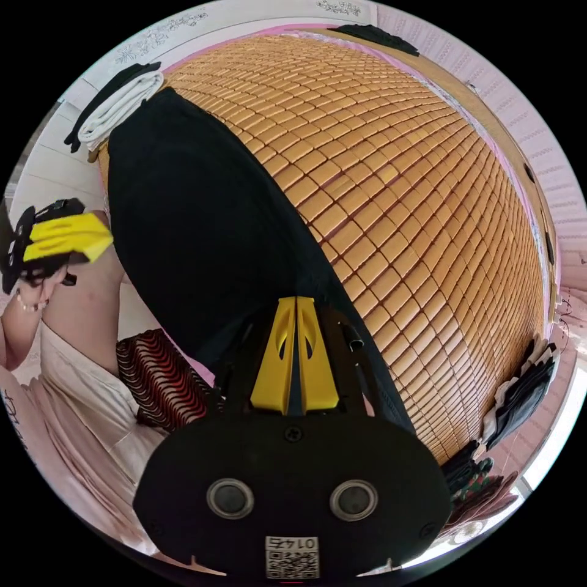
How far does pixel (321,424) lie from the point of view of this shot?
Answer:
2 inches
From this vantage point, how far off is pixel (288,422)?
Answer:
2 inches
